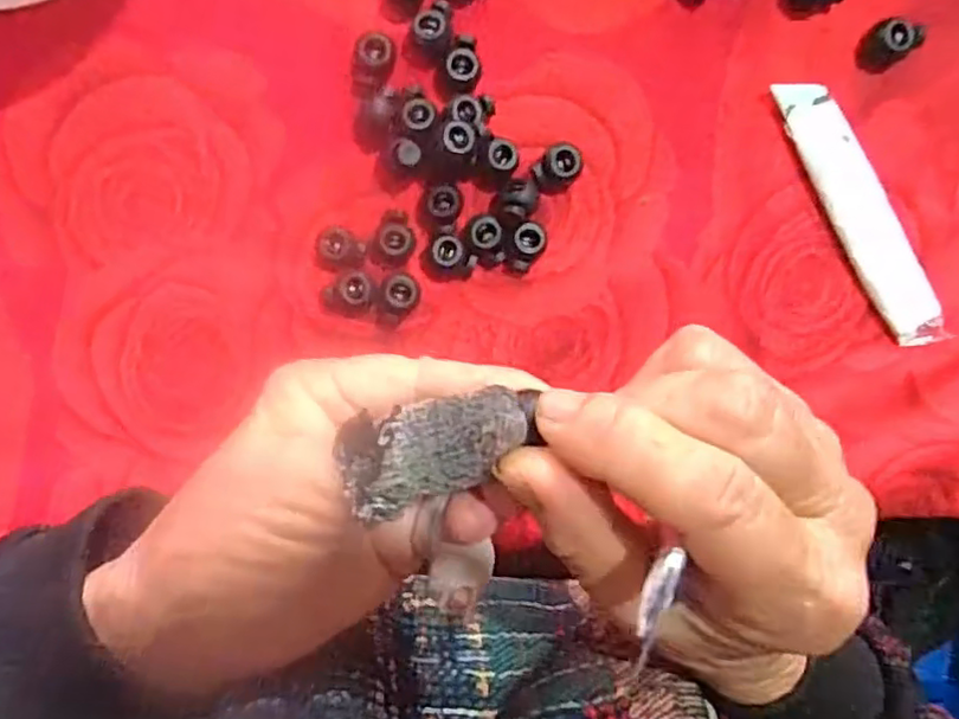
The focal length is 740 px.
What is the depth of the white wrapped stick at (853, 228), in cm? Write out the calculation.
Edge pixels: (794, 83), (926, 344)
Actual size ≈ 11.1 cm
Size in the image = √((926 − 794)² + (344 − 83)²) = 292 px
Distance from the camera = focal length × actual size / size in the image = 740 × 11.1 / 292 = 28.1 cm
